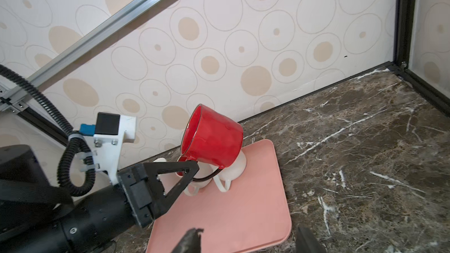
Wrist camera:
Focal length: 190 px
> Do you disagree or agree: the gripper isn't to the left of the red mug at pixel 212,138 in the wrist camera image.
Agree.
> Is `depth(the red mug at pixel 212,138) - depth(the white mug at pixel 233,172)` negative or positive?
Negative.
